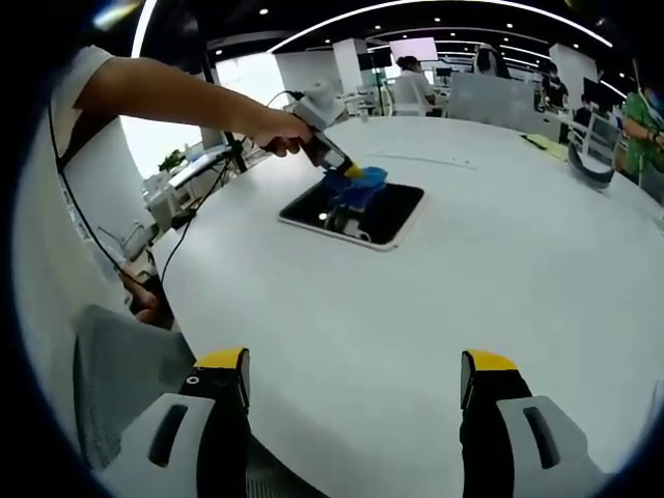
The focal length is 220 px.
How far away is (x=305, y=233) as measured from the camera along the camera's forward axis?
0.34 m

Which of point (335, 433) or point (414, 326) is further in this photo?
point (414, 326)

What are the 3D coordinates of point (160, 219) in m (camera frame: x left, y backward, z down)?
(1.792, -1.580, -0.335)

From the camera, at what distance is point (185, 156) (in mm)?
2093

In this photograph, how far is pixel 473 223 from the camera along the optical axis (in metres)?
0.27

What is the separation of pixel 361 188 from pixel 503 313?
289 mm

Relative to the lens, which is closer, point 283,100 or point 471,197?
point 471,197

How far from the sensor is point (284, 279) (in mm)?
274

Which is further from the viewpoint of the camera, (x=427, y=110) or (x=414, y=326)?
(x=427, y=110)

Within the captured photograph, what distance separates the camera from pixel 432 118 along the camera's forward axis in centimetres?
81.3

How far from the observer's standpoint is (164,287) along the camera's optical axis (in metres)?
0.33

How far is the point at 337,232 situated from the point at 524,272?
25.7cm

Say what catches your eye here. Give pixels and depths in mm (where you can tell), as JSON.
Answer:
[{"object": "mirror", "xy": [358, 216]}, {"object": "cloth", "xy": [358, 181], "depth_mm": 369}, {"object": "chair", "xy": [130, 384]}]

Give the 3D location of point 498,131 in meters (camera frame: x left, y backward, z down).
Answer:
(-0.617, -0.601, -0.485)

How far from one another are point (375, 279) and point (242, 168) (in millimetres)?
906

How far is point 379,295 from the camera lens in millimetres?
226

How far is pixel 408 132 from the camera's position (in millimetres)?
664

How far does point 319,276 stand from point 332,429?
6.84 inches
